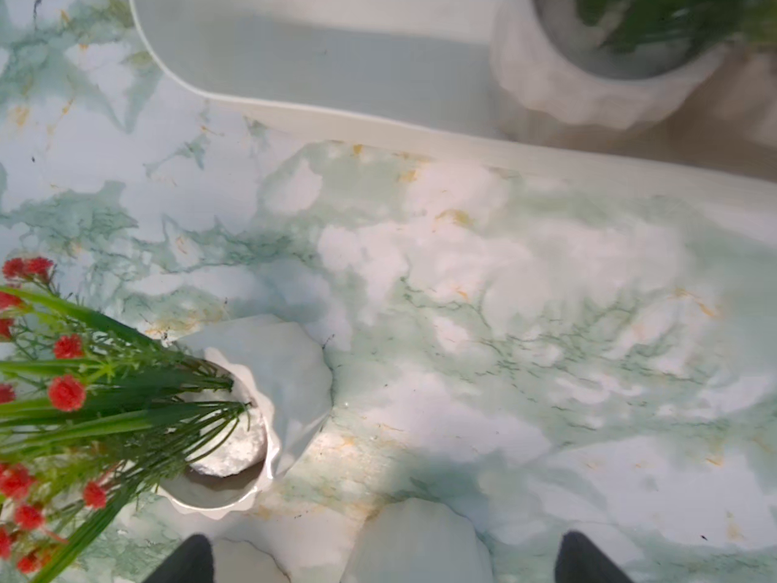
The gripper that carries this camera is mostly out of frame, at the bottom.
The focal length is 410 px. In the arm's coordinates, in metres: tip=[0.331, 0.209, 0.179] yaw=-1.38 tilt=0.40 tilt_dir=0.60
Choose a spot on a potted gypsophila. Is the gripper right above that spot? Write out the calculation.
Potted gypsophila: pixel (91, 418)
Going straight down, the gripper lands at: (415, 385)
Gap right in the image ≈ -0.113 m
Gap up in the image ≈ 0.013 m, ignoring height (the point only appears below the landing spot because of the viewpoint)
Image right, in the arm's axes = (cos(yaw), sin(yaw)) = (cos(-1.38), sin(-1.38)) = (0.190, -0.982)
Image up, in the arm's axes = (-sin(yaw), cos(yaw)) = (0.982, 0.190)
Move = gap right × image right + gap up × image up = -0.113 × (0.190, -0.982) + 0.013 × (0.982, 0.190) = (-0.009, 0.113) m
Target = tip + move = (0.331, 0.209) + (-0.009, 0.113) = (0.322, 0.322) m
Length of the move = √((-0.009)² + 0.113²) = 0.113 m
Lined up (within 0.02 m)? 0.113 ≥ 0.02, so no
